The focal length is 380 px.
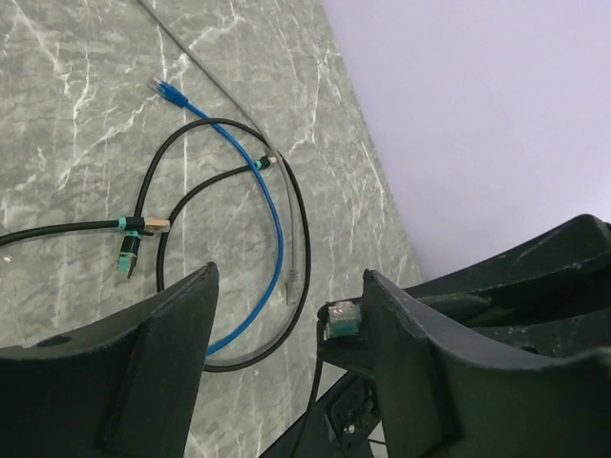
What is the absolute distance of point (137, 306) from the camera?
0.100 metres

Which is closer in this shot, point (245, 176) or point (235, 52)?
point (245, 176)

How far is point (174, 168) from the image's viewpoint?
387 mm

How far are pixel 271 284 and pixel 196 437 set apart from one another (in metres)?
0.169

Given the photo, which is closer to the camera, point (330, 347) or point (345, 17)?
point (330, 347)

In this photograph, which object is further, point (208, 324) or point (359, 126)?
point (359, 126)

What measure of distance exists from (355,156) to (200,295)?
0.560 metres

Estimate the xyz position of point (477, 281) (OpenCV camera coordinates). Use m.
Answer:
(0.073, 0.021, 0.157)

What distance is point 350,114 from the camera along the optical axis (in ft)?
2.216

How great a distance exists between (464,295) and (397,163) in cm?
58.4

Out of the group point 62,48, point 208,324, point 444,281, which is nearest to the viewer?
point 208,324

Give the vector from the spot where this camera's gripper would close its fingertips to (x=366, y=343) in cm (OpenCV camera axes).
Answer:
(3.1, 2.8, 0.2)

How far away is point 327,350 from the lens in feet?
0.513

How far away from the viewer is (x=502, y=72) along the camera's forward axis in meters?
0.569

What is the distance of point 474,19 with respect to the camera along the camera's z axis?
0.577 metres

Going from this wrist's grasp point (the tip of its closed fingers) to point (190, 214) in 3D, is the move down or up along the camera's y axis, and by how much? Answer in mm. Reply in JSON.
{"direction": "up", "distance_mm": 36}

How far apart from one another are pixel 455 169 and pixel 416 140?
0.087 m

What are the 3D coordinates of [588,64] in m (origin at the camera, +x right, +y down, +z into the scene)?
(0.389, -0.229, 0.506)

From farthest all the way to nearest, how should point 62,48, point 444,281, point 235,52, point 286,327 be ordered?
point 235,52 > point 286,327 > point 62,48 > point 444,281

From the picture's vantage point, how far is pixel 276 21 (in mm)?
582

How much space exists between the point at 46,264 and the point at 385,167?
58.1 cm

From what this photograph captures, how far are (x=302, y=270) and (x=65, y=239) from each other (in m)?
0.268

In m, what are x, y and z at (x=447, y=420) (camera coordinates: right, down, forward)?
(0.024, 0.032, 0.062)

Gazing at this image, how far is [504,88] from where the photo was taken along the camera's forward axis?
0.573 meters

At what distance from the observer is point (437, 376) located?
66 millimetres

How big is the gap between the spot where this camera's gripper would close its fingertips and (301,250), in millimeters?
342

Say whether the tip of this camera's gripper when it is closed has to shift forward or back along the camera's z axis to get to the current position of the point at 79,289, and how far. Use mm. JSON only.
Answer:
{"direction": "forward", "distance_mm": 148}
